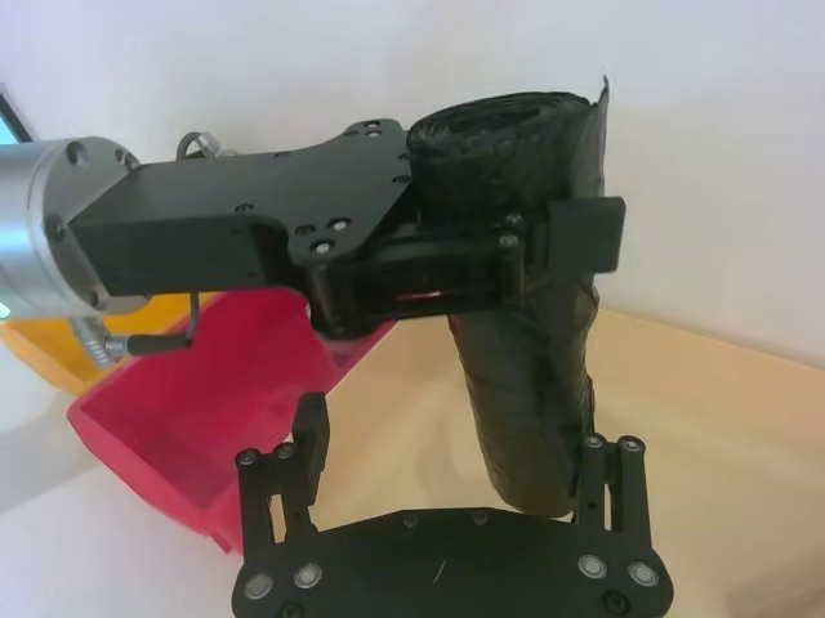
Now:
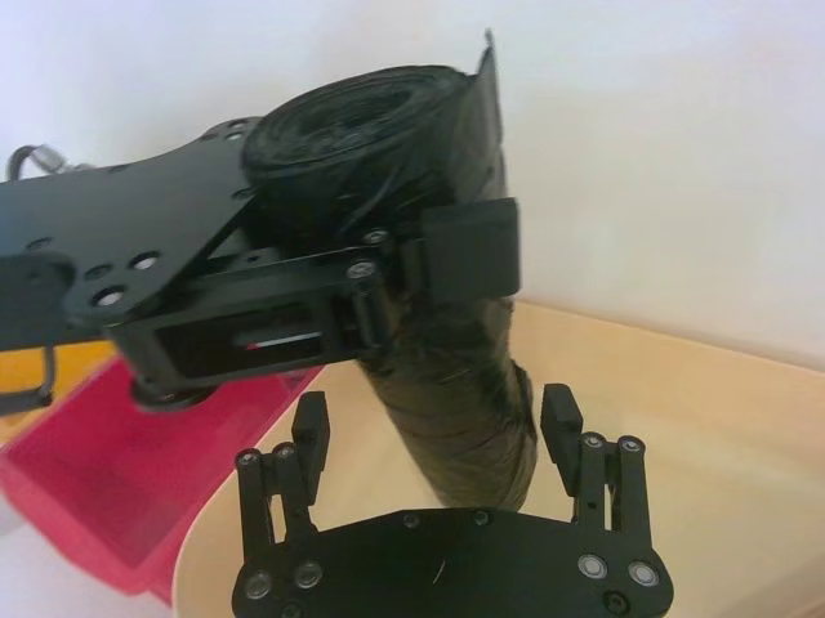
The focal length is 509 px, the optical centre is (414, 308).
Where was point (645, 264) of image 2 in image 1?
[682, 270]
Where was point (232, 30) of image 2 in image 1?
[311, 32]
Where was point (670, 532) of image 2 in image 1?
[689, 519]
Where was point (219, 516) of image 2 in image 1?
hidden
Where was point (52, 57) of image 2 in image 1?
[133, 46]
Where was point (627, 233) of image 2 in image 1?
[667, 240]
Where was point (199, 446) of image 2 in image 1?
[246, 413]
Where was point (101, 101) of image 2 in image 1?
[173, 88]
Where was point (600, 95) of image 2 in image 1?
[653, 113]
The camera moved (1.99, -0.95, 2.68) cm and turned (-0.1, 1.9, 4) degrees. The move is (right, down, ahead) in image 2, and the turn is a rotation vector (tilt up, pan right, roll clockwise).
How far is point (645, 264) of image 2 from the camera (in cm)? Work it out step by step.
Match in image 1: (682, 270)
Lens distortion: small
With the camera's turn undone = (682, 270) rotated by (0.1, -1.9, -4) degrees = (658, 252)
Shift in x = 658 - 645 = 13 px
Pixels from centre = 658 - 414 = 244 px
Depth = (focal length * move right - pixels from centre * move ahead) / shift = (509 * 1.99 - 244 * 2.68) / 13 = (1012.91 - 653.92) / 13 = 358.99 / 13 = 27.6 cm
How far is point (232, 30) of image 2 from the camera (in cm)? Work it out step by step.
Match in image 1: (311, 32)
Lens distortion: small
With the camera's turn undone = (311, 32) rotated by (0.1, -1.9, -4) degrees = (274, 37)
Shift in x = 274 - 232 = 42 px
Pixels from centre = 274 - 414 = -140 px
Depth = (focal length * move right - pixels from centre * move ahead) / shift = (509 * 1.99 - (-140) * 2.68) / 42 = (1012.91 - (-375.2)) / 42 = 1388.11 / 42 = 33.1 cm
